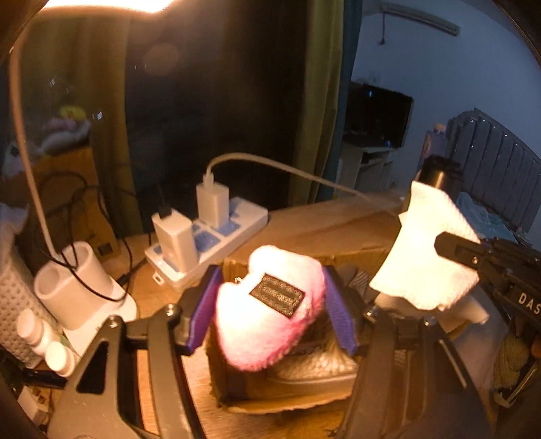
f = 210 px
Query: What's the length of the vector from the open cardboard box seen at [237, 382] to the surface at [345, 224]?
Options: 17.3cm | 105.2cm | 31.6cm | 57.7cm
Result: 31.6cm
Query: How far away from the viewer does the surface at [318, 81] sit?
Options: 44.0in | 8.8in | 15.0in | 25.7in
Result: 25.7in
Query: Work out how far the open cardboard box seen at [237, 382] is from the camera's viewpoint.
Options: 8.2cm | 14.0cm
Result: 14.0cm
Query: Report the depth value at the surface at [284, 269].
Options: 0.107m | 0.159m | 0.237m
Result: 0.107m
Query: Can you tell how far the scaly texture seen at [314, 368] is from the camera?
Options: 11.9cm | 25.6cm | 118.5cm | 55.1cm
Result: 11.9cm
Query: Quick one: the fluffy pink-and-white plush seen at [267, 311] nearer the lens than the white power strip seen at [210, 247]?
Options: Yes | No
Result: Yes
